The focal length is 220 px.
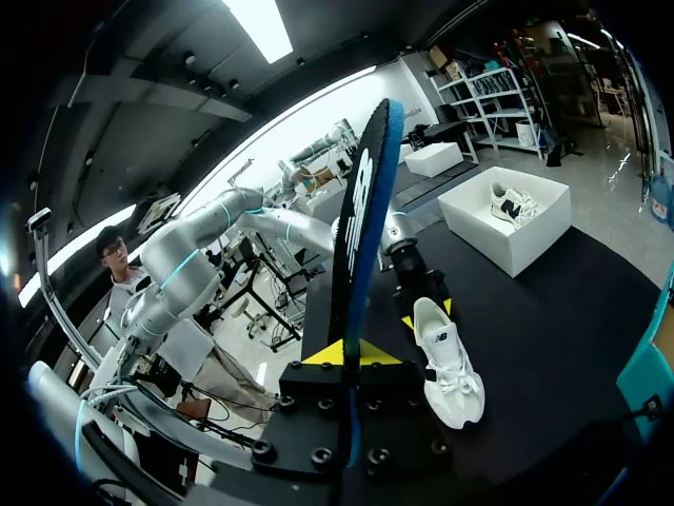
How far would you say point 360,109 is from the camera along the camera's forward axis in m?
3.787

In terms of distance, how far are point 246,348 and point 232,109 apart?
3.828 meters

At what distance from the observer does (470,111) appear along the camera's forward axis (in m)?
3.442

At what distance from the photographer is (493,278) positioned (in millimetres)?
513

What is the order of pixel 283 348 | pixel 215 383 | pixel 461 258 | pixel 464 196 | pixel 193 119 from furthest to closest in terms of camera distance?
pixel 193 119 > pixel 283 348 > pixel 215 383 > pixel 464 196 > pixel 461 258

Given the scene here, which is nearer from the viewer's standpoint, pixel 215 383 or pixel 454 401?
pixel 454 401

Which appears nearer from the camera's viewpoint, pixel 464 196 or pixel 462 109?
pixel 464 196

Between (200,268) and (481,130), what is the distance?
5314 millimetres

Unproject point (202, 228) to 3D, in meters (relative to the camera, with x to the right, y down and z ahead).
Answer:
(-0.338, -0.070, 0.412)

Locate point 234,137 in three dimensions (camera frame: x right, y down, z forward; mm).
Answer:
(-2560, -2628, 3747)

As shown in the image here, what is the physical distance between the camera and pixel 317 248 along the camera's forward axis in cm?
65.8

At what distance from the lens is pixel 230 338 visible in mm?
2889

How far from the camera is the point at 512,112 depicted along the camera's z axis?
223.4cm

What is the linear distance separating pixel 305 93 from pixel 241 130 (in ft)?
5.116

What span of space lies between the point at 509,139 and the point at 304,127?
3971mm

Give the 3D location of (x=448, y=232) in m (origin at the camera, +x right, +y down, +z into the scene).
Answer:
(0.365, -0.103, 0.790)

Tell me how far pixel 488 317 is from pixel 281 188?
1.618 m

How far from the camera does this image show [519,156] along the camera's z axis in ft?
8.024

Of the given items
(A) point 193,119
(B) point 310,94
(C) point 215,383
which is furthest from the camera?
(B) point 310,94

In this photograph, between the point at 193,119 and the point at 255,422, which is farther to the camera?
the point at 193,119

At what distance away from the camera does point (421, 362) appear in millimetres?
455

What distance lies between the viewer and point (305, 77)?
3313mm

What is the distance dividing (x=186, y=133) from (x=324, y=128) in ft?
9.420
